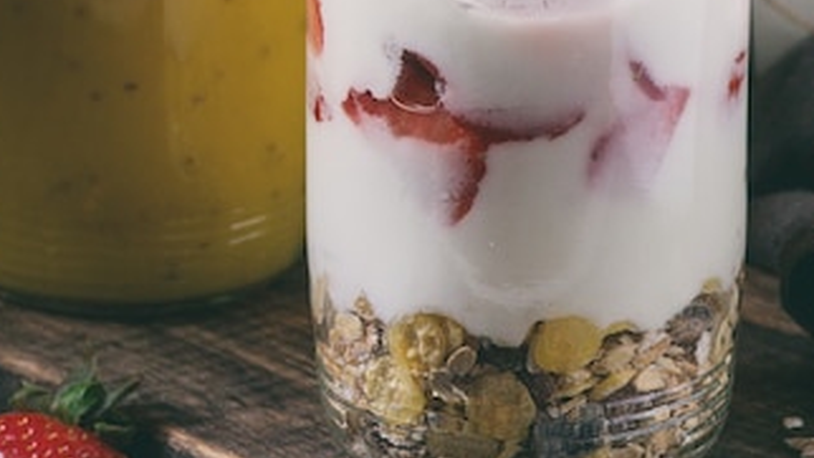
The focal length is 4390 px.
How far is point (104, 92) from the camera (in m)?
0.788
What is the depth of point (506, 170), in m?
0.704
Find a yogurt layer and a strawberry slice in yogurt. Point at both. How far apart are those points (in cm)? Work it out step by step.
Yogurt layer: pixel (527, 122), depth ≈ 70.1 cm
Strawberry slice in yogurt: pixel (451, 127), depth ≈ 70.4 cm
Gap in the image plane ≈ 1.2 cm
Depth gap = 70.4 - 70.1 = 0.3 cm
Total distance = sqrt(gap in the image plane^2 + depth gap^2) = sqrt(1.2^2 + 0.3^2) = 1.2 cm
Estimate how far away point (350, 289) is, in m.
0.728
